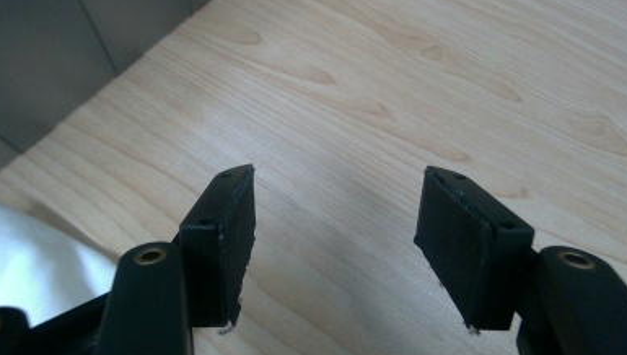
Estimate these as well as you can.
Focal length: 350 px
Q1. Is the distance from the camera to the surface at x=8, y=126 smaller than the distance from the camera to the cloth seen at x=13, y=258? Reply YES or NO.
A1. NO

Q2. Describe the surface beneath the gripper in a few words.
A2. Light wood-grain tabletop

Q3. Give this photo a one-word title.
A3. Gripper

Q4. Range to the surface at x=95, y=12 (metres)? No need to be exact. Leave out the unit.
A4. 0.15

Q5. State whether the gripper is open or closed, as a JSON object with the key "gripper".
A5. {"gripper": "open"}

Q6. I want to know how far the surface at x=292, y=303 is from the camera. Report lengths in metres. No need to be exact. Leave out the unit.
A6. 0.15

